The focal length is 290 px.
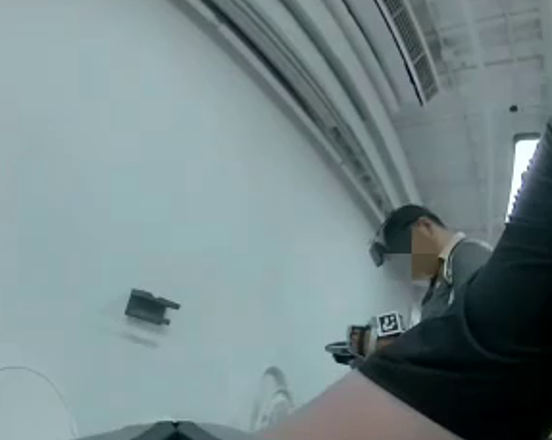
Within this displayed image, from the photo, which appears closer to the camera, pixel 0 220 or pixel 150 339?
pixel 0 220

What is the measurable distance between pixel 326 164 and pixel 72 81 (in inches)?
71.04

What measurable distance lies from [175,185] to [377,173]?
168.5 centimetres

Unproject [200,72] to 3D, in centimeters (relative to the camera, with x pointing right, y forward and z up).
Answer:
(-32.0, 136.0, 73.1)

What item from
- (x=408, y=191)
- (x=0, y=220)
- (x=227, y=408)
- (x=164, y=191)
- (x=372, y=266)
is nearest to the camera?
(x=0, y=220)

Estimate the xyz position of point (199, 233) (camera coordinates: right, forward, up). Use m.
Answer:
(-0.318, 1.206, -0.052)

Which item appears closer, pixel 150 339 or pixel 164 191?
pixel 150 339

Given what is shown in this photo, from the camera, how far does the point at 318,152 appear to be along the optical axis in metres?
2.220

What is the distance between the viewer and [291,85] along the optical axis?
1905mm

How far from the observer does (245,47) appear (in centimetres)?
152.0

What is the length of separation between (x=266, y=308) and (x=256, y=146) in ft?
2.850

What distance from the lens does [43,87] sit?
29.12 inches

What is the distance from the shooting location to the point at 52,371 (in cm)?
62.5

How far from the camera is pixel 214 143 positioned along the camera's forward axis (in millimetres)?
1360

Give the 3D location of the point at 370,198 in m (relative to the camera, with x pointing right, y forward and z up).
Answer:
(0.818, 2.674, 0.192)

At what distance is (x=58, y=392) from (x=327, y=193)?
2.091 meters

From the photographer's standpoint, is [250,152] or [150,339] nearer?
[150,339]

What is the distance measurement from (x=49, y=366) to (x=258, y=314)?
1.034m

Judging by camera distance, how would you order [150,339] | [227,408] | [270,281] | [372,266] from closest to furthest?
[150,339], [227,408], [270,281], [372,266]

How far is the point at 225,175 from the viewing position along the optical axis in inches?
54.78

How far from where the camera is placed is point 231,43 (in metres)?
1.489

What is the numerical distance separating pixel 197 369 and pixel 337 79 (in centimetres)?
170.5

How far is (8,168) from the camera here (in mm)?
623
